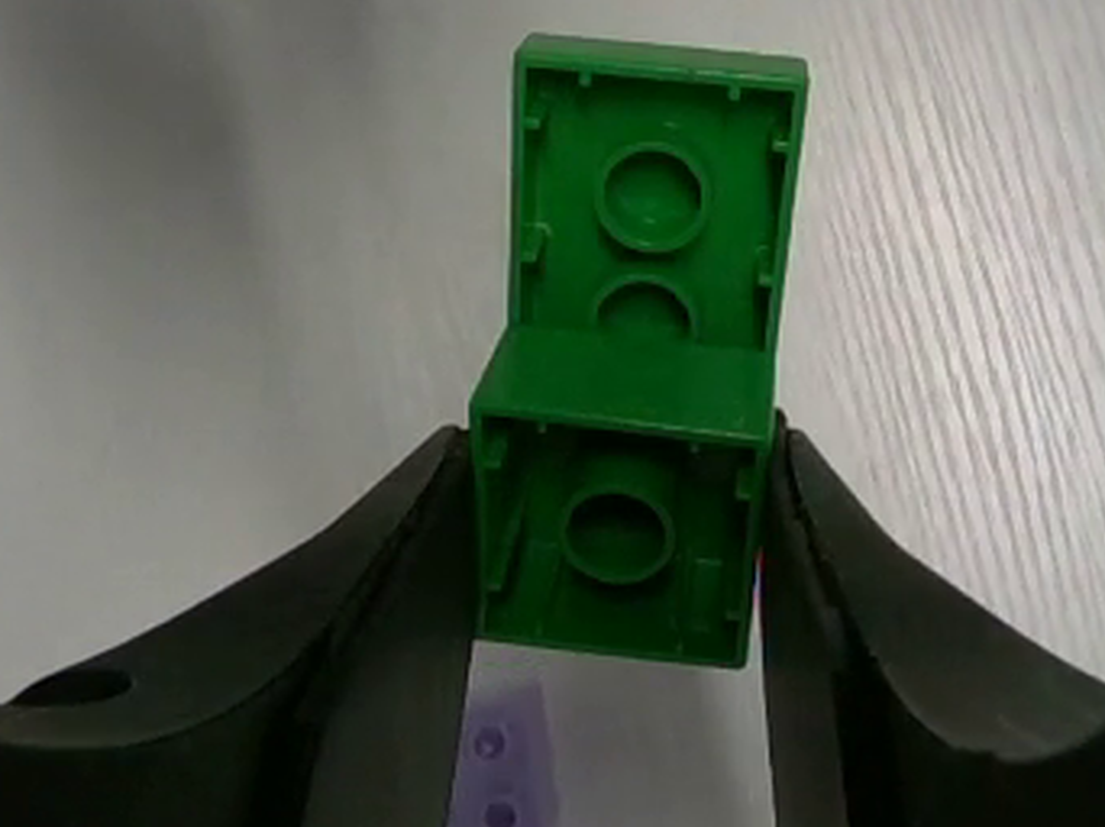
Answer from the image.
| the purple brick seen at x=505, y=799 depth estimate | 278mm |
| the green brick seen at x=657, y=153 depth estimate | 141mm |
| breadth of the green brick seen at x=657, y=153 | 31mm |
